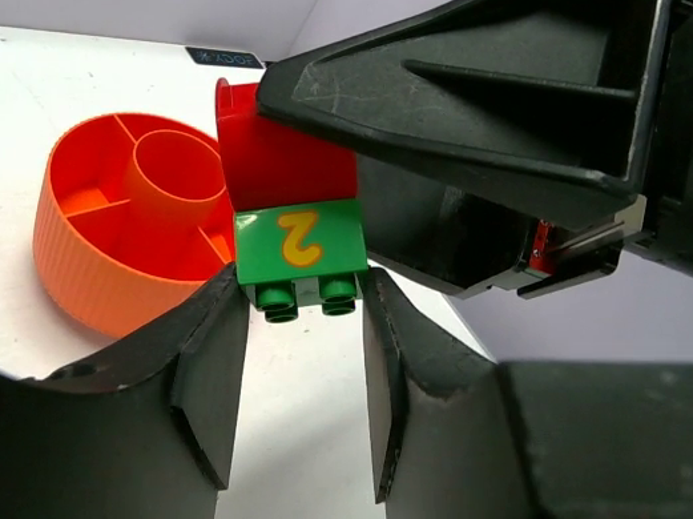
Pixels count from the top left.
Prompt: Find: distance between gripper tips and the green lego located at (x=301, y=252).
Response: It's 2.6 centimeters.

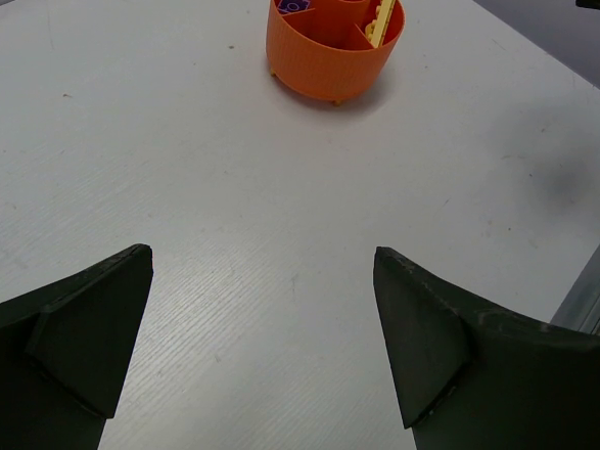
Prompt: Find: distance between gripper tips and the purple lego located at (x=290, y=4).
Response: It's 39.8 centimeters.

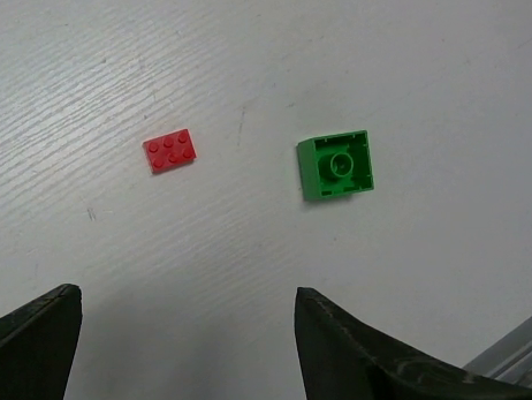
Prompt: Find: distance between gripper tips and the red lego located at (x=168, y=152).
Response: It's 10.5 centimeters.

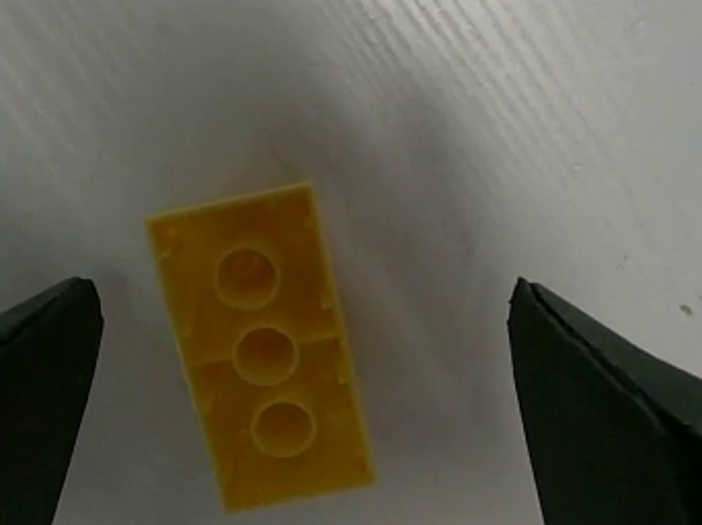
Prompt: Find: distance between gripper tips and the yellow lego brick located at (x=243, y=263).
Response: It's 1.3 centimeters.

